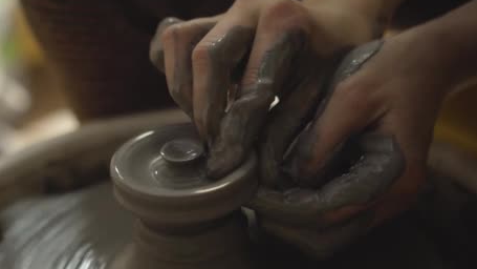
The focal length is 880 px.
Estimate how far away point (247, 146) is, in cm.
50.5
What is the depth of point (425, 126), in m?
0.526
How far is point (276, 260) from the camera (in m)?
0.548
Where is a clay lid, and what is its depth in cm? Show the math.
Position in the image: (176, 179)
Edges: (110, 165), (253, 193)
Size in pixels = √((253 − 110)² + (193 − 165)²) = 146 px
Real size ≈ 8.3 cm
Depth = focal length × real size / size in pixels = 880 × 8.3 / 146 = 50.0 cm
